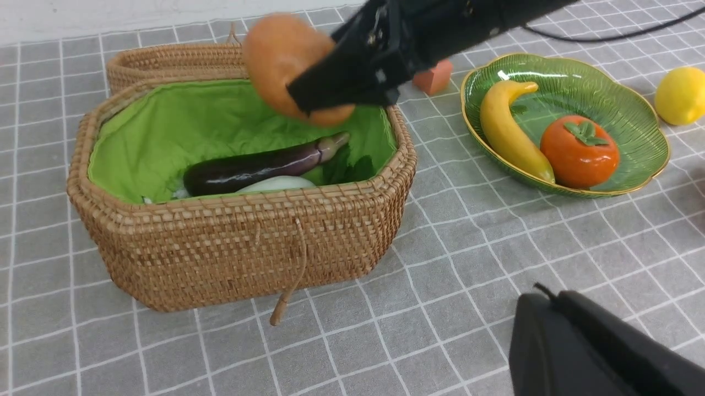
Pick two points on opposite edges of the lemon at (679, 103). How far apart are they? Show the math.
Actual size ~ 8.0 cm
Endpoints: (679, 67), (679, 125)
Size in pixels = 125 - 67 = 58 px
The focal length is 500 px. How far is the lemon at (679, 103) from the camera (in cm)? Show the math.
Depth = focal length * actual size / size in pixels = 500 * 8.0 / 58 = 69.0 cm
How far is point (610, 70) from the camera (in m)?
0.791
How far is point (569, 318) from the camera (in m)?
0.102
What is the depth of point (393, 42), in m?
0.305
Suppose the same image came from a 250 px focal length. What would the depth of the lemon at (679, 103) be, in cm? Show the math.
Depth = focal length * actual size / size in pixels = 250 * 8.0 / 58 = 34.5 cm
